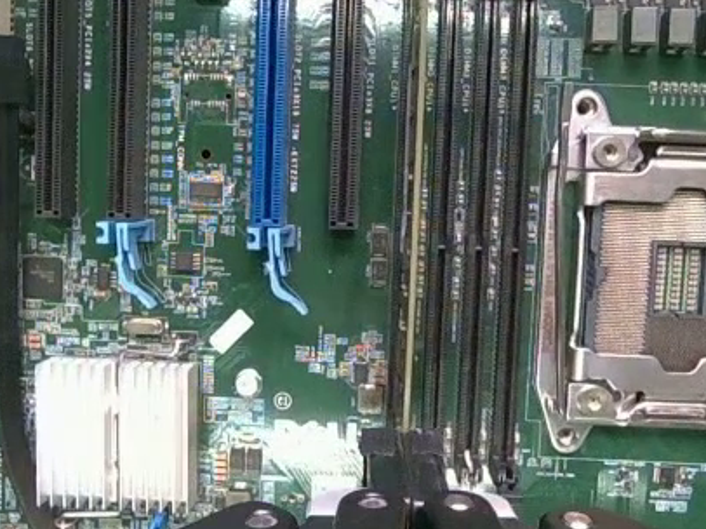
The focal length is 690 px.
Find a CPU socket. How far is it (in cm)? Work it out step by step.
Pixel: (679, 242)
Edge pixels: (669, 427), (684, 132)
Apparent size = √((684 - 669)² + (427 - 132)²) = 295 px
True size ≈ 8.4 cm
Distance from the camera = focal length · true size / apparent size = 690 · 8.4 / 295 = 19.6 cm
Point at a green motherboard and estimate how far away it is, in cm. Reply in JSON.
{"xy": [486, 51], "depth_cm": 19.2}
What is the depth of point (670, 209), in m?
0.193
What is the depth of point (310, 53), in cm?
19.6
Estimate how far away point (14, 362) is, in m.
0.199
